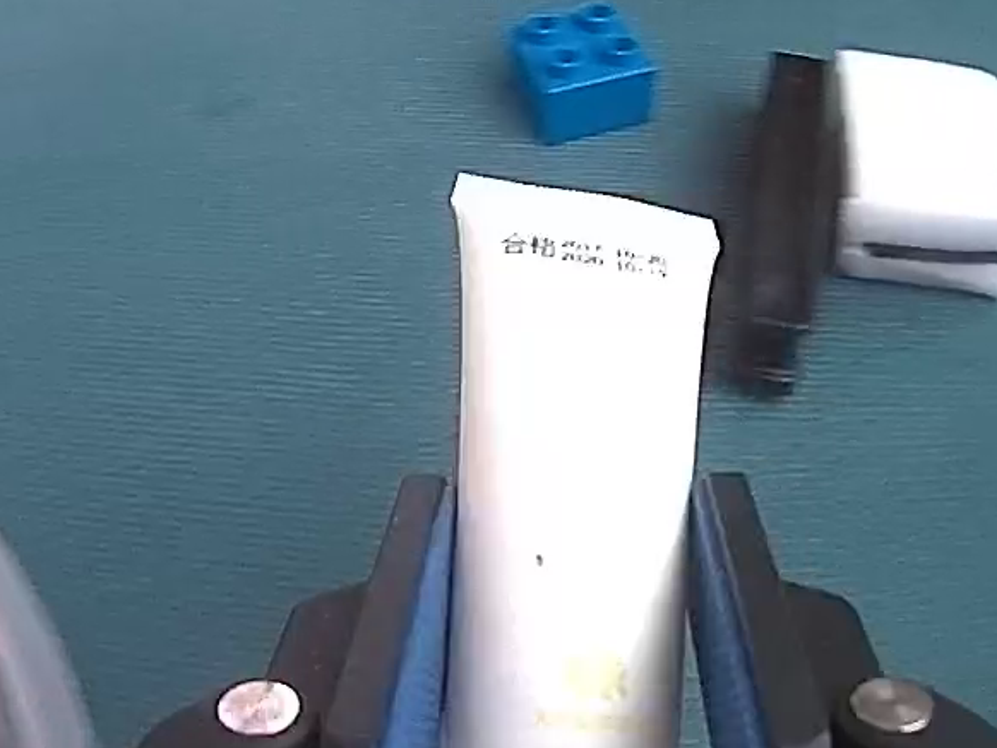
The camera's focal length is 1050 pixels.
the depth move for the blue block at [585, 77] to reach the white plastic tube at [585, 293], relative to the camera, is closer
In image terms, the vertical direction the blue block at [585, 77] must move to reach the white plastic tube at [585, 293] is down.
